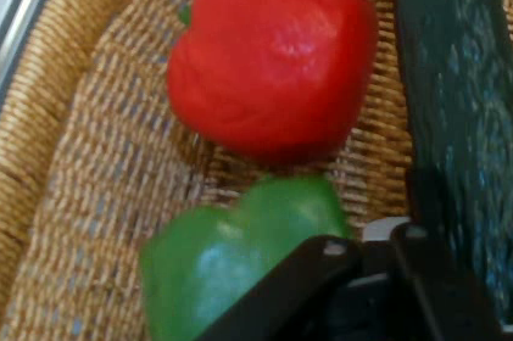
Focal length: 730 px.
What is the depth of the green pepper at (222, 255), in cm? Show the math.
Actual size ≈ 6.4 cm
Opposite edges: (145, 310), (327, 181)
Apparent size = √((327 − 145)² + (310 − 181)²) = 223 px
Distance from the camera = focal length × actual size ÷ apparent size = 730 × 6.4 ÷ 223 = 21.0 cm
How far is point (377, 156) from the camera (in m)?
0.287
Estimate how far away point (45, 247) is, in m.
0.248
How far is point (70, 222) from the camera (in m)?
0.259
